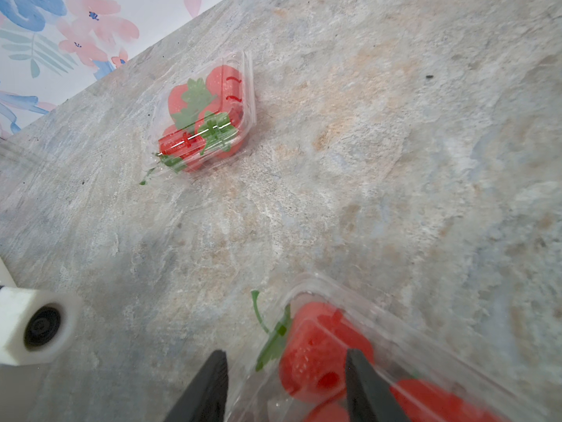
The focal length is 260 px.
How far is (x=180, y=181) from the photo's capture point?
0.835 ft

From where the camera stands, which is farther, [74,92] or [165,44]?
[74,92]

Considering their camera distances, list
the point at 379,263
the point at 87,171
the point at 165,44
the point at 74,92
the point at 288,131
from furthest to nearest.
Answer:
1. the point at 74,92
2. the point at 165,44
3. the point at 87,171
4. the point at 288,131
5. the point at 379,263

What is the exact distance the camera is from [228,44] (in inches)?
12.65

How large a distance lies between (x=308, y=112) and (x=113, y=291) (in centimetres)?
21.9

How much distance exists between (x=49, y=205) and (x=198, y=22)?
0.311m

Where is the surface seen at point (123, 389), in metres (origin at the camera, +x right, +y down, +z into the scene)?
(-0.109, 0.116, 0.186)

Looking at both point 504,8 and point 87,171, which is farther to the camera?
point 87,171

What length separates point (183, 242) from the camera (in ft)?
0.717

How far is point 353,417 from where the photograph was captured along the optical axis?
0.276 ft

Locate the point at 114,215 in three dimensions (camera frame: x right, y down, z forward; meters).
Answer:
(-0.173, 0.004, 0.282)

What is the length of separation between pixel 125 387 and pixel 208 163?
17.1 cm

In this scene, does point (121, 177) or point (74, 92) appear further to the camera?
point (74, 92)

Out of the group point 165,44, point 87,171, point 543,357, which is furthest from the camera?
point 165,44

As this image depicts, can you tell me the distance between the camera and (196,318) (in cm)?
18.3

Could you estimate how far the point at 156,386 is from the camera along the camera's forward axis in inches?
6.93

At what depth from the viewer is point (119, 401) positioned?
0.604 ft

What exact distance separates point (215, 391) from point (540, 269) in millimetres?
140

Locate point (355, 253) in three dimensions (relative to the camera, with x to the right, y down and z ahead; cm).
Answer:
(4.3, 2.3, 15.1)

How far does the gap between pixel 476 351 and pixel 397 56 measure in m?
0.185

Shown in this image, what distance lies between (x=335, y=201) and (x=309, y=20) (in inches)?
7.66

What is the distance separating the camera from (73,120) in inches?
17.81

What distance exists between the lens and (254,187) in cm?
20.9
